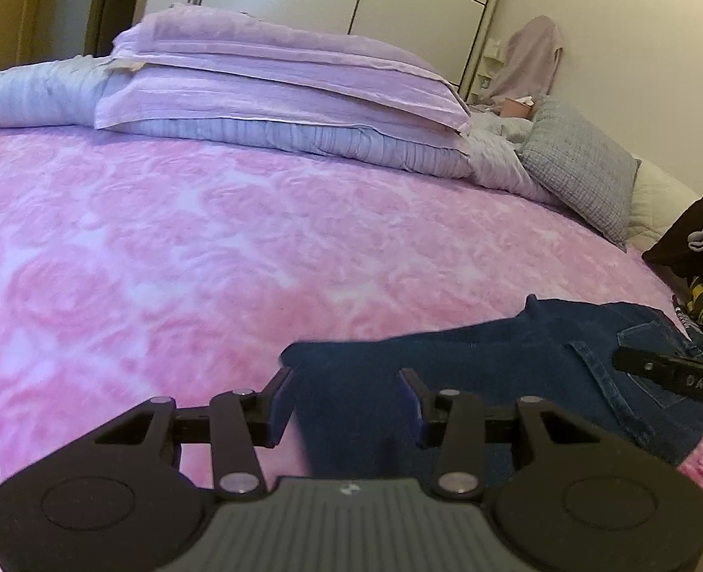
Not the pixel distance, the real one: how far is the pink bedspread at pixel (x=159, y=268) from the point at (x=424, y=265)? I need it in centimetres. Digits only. 30
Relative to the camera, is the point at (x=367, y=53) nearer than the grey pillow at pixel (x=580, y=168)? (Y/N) Y
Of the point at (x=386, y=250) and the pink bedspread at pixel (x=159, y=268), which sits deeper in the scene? point at (x=386, y=250)
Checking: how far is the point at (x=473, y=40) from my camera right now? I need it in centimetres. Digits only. 186
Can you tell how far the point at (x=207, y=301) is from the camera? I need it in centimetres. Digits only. 29
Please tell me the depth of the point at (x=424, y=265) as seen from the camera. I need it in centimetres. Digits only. 46
